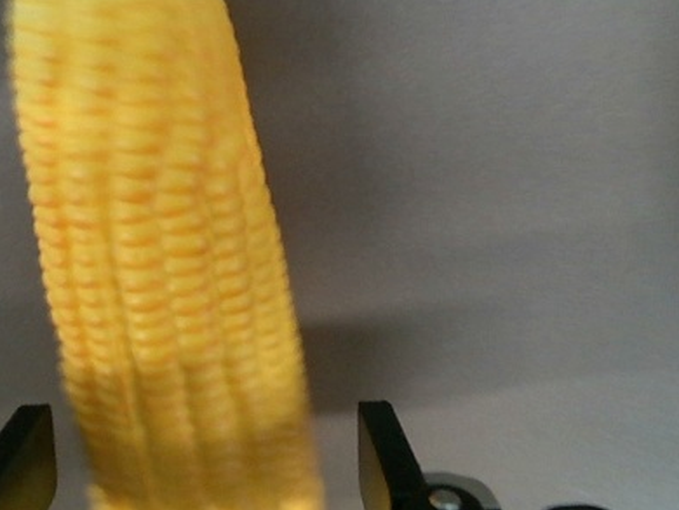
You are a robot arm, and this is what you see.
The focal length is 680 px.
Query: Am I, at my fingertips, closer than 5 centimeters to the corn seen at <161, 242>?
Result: no
